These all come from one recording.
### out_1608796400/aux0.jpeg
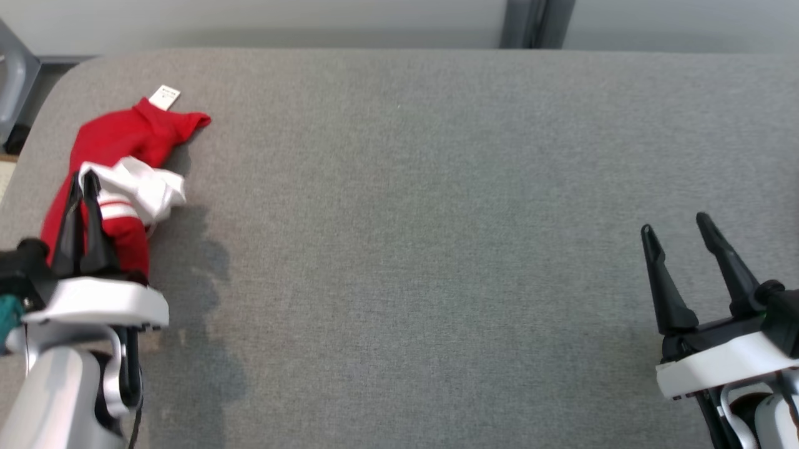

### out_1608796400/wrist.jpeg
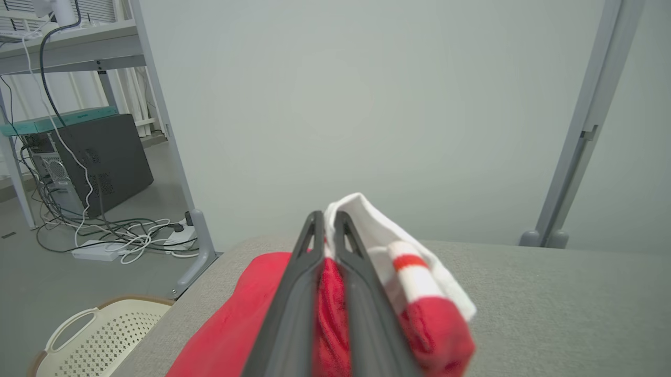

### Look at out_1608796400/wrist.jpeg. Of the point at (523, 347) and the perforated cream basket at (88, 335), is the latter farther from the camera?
Yes

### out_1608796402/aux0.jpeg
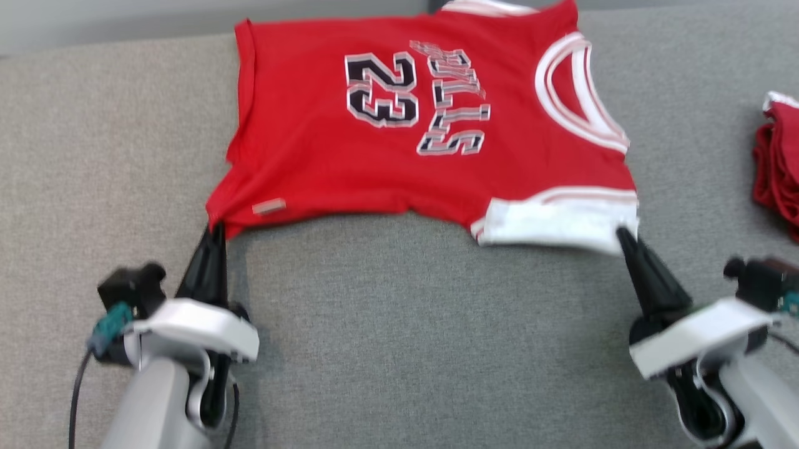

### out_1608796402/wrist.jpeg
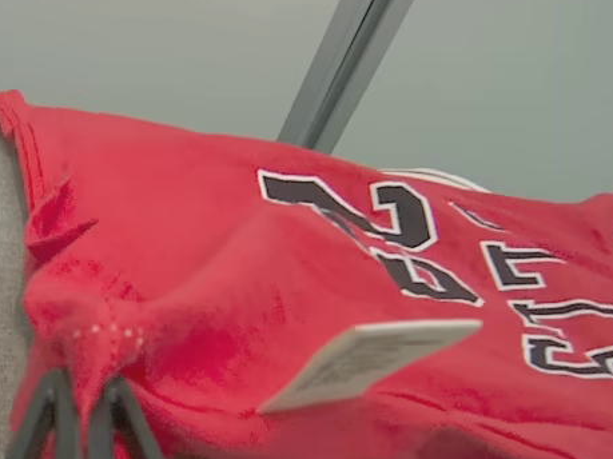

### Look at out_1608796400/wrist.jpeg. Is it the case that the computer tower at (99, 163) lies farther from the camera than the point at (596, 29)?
Yes

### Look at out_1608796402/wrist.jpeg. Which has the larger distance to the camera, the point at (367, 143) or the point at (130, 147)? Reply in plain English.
Of the point at (367, 143) and the point at (130, 147), the more distant from the viewpoint is the point at (367, 143).

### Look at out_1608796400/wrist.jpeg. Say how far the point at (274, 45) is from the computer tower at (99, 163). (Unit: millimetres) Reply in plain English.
The real-world distance between the point at (274, 45) and the computer tower at (99, 163) is approximately 1285 millimetres.

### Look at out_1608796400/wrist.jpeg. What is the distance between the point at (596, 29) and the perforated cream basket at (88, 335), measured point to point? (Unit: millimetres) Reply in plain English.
The actual distance between the point at (596, 29) and the perforated cream basket at (88, 335) is close to 1248 millimetres.

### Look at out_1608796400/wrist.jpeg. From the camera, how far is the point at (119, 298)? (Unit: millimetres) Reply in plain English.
The camera is separated from the point at (119, 298) by 610 millimetres.

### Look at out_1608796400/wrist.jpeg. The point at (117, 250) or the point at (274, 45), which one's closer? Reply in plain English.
The nearer to the camera, of the point at (274, 45) and the point at (117, 250), is the point at (274, 45).

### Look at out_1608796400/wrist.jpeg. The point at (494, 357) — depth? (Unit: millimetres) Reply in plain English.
The camera sees the point at (494, 357) at a depth of 225 millimetres.

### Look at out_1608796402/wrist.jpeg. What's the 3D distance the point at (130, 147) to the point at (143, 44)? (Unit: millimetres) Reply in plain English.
The Euclidean distance from the point at (130, 147) to the point at (143, 44) measures 332 millimetres.

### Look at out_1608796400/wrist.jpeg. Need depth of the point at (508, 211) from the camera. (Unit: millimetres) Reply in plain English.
Looking through the camera, the point at (508, 211) is about 634 millimetres away.

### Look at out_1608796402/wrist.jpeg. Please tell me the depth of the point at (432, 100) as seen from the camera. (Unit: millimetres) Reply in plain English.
As far as I can tell, the point at (432, 100) is 733 millimetres from the camera.

